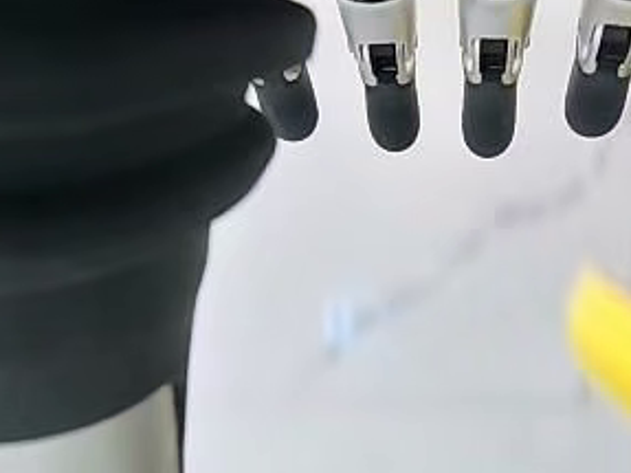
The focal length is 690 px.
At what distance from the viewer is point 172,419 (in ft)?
0.284

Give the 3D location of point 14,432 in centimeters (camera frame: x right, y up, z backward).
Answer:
(-2.9, -1.9, -7.4)

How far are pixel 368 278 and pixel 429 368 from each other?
9.7 cm

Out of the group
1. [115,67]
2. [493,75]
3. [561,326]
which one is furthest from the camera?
[561,326]

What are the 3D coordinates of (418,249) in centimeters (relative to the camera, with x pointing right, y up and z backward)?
(8.9, -1.3, -59.2)

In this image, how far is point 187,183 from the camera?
0.216 ft

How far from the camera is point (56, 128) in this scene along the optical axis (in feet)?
0.184

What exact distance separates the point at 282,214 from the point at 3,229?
559mm

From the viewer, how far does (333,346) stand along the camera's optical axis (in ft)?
2.042

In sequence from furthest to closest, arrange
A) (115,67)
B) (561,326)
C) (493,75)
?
1. (561,326)
2. (493,75)
3. (115,67)

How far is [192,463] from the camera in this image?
67.1 centimetres

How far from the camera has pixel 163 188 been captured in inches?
2.53

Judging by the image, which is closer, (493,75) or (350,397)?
(493,75)

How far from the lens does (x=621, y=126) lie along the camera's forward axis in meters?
0.536

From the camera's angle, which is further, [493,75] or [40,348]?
[493,75]

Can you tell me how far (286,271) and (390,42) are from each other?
0.482 meters

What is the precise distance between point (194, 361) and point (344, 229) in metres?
0.184

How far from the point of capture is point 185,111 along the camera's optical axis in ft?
0.208

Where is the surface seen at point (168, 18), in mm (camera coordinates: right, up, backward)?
(-11, 17, -57)

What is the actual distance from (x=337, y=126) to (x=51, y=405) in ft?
1.767

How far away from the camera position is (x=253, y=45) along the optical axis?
0.064 m

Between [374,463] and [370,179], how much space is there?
25.6 cm

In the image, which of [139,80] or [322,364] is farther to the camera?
[322,364]
